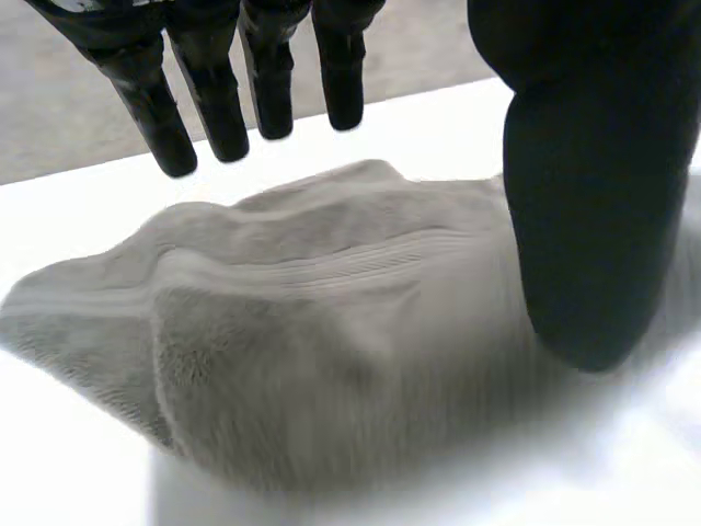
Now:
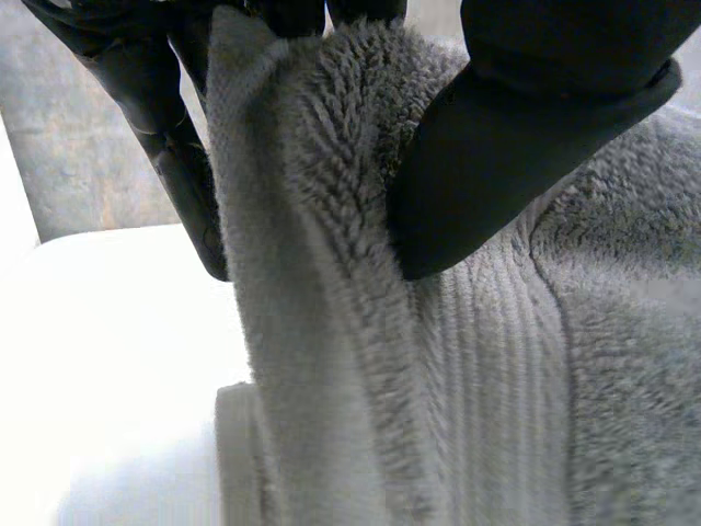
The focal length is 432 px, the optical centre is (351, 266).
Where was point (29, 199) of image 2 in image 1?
out of view
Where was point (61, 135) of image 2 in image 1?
out of view
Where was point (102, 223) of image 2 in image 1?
out of view
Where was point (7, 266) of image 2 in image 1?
out of view
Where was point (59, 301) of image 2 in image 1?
out of view
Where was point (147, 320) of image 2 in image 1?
out of view
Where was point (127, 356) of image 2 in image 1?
out of view
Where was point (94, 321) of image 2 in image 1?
out of view
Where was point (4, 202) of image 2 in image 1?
out of view
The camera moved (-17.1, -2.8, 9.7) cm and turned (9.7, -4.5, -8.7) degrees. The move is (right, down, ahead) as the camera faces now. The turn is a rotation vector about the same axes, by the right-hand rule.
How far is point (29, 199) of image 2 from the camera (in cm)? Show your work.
Same point in image 1: out of view, so can't triangulate
Estimated depth ~ 55.4 cm
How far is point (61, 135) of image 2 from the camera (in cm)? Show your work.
Same point in image 1: out of view, so can't triangulate
Estimated depth ~ 54.2 cm
